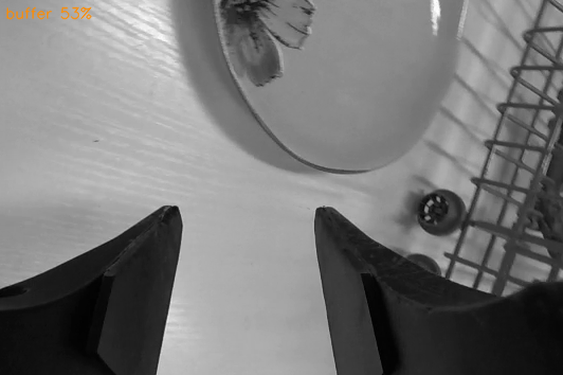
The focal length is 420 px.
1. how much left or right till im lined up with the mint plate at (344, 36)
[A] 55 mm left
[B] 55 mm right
B
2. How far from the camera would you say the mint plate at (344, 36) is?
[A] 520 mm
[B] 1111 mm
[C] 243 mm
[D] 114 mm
C
